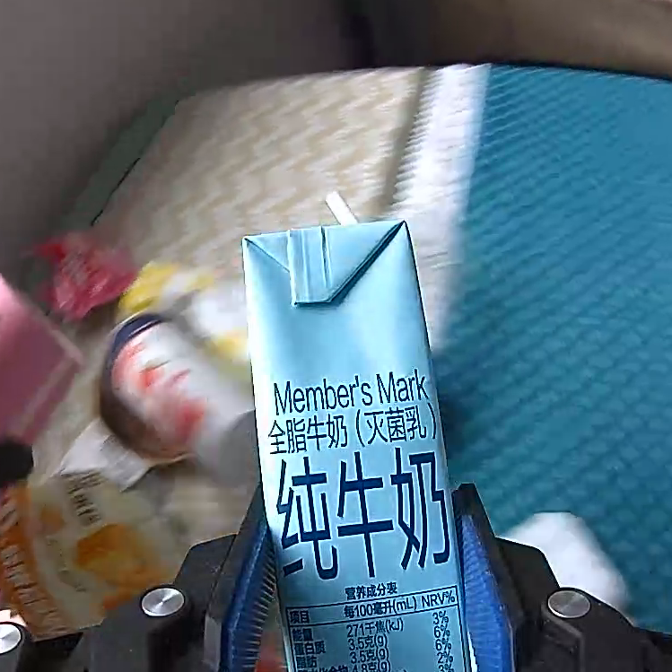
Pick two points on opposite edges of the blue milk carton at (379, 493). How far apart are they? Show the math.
Actual size ≈ 3.7 cm
Edge pixels: (267, 510), (447, 484)
Size in pixels = sqrt((447 - 267)^2 + (510 - 484)^2) = 182 px
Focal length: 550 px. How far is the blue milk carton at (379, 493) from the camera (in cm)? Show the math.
Distance = focal length * actual size / size in pixels = 550 * 3.7 / 182 = 11.2 cm
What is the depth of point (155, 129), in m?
0.53
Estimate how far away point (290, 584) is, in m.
0.10
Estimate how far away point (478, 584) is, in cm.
9.0
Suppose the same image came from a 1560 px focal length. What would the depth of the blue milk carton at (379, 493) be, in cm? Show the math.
Distance = focal length * actual size / size in pixels = 1560 * 3.7 / 182 = 31.7 cm
